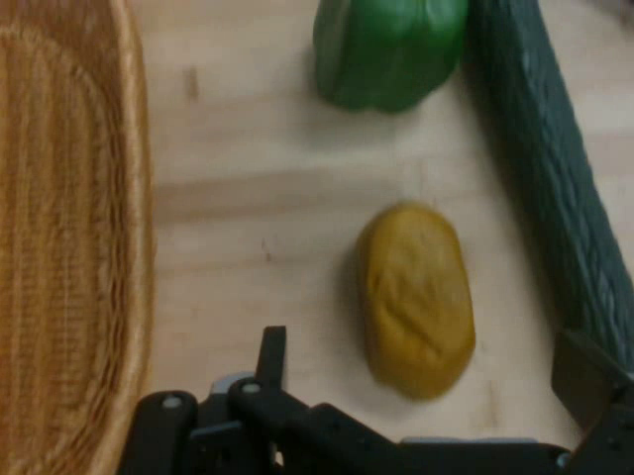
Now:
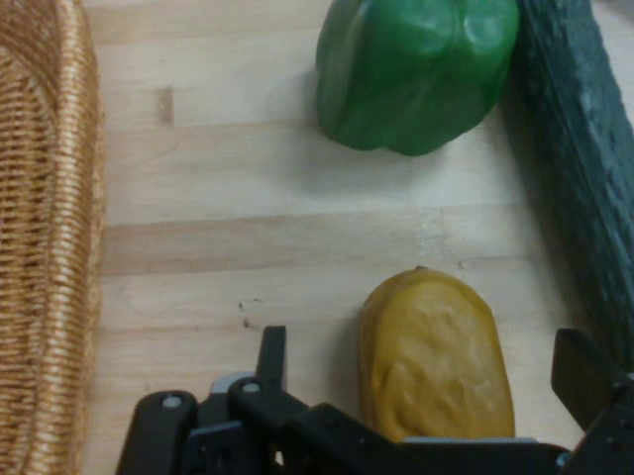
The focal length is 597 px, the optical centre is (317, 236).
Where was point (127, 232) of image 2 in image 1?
[168, 189]
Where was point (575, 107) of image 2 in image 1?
[517, 67]
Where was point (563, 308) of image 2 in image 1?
[517, 228]
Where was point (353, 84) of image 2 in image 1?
[342, 60]
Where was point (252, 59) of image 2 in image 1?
[259, 42]
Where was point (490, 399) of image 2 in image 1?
[455, 292]
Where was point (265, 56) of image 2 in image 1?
[270, 39]
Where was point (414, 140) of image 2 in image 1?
[394, 101]
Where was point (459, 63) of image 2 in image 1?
[421, 40]
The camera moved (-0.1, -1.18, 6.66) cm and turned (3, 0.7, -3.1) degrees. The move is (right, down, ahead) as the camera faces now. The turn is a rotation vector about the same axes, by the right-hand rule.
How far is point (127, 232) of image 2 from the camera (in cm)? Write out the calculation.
Match in image 1: (168, 189)
Lens distortion: small
Corrected for the turn = (168, 189) rotated by (-3, -0.7, 3.1) degrees = (163, 212)
Shift in x = 163 - 127 = 36 px
Pixels from centre = 163 - 317 = -154 px
Depth = (focal length * move right - pixels from centre * move ahead) / shift = (597 * (-0.1) - (-154) * 6.66) / 36 = (-59.7 - (-1025.64)) / 36 = 965.94 / 36 = 26.8 cm
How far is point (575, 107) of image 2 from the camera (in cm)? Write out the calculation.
Match in image 1: (517, 67)
Lens distortion: small
Corrected for the turn = (517, 67) rotated by (-3, -0.7, 3.1) degrees = (514, 112)
Shift in x = 514 - 575 = -61 px
Pixels from centre = 514 - 317 = 197 px
Depth = (focal length * move right - pixels from centre * move ahead) / shift = (597 * (-0.1) - 197 * 6.66) / (-61) = (-59.7 - 1312.02) / (-61) = -1371.72 / (-61) = 22.5 cm
